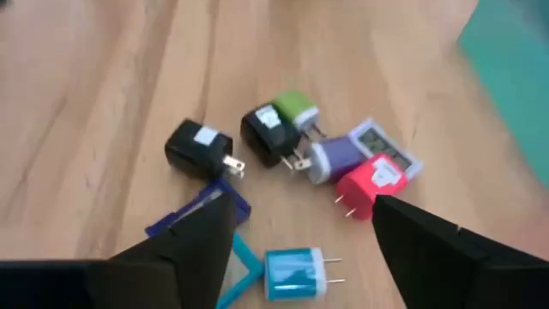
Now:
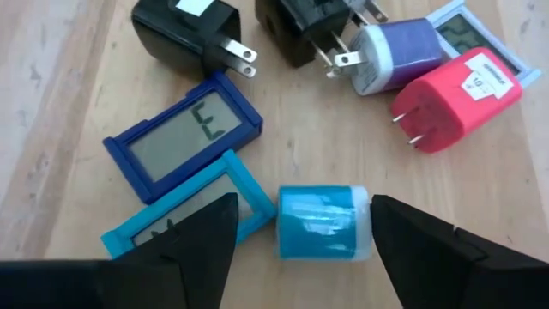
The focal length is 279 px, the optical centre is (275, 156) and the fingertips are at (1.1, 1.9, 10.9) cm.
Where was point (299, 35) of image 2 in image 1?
[271, 152]
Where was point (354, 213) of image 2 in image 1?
[314, 265]
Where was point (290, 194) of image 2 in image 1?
[273, 255]
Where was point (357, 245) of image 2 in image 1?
[317, 286]
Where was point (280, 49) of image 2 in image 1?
[259, 158]
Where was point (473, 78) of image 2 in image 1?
[377, 173]
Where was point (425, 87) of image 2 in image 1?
[350, 181]
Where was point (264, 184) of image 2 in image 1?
[254, 251]
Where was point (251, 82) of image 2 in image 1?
[241, 182]
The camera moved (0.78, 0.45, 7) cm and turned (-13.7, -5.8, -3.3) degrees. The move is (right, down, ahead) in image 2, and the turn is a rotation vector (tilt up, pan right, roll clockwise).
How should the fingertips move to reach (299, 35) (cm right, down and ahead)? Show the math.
Same point in image 1: (271, 152)
Lens distortion: small
With the camera's turn undone = (271, 152) rotated by (13.7, 5.8, 3.3) degrees = (302, 84)
Disparity in y = 84 - 35 = 49 px
Pixels from centre = 84 - 156 = -72 px
Depth = (focal length · move down - pixels from centre · move ahead) / disparity = (279 · 0.45 - (-72) · 7) / 49 = (125.55 - (-504)) / 49 = 629.55 / 49 = 12.8 cm
Right of the camera = (x - centre x) · depth / focal length = (299 - 275) · 12.8 / 279 = 1.1 cm
Down from the camera = (y - centre y) · depth / focal length = (35 - 156) · 12.8 / 279 = -5.6 cm
Offset = (right, down, depth) - fingertips = (1.1, -5.6, 12.8) - (1.1, 1.9, 10.9) = (0.0, -7.5, 1.9) cm
Between the fingers? no
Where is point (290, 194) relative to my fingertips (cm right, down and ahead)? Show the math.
Same point in image 1: (273, 255)
Lens distortion: small
With the camera's turn undone = (273, 255) rotated by (13.7, 5.8, 3.3) degrees = (297, 185)
Disparity in y = 185 - 194 = -9 px, too small to triangulate
Depth by eye ≈ 10.8 cm
Right of the camera = (x - centre x) · depth / focal length = (290 - 275) · 10.8 / 279 = 0.6 cm
Down from the camera = (y - centre y) · depth / focal length = (194 - 156) · 10.8 / 279 = 1.5 cm
Offset = (right, down, depth) - fingertips = (0.6, 1.5, 10.8) - (1.1, 1.9, 10.9) = (-0.5, -0.4, -0.1) cm
Between the fingers? yes
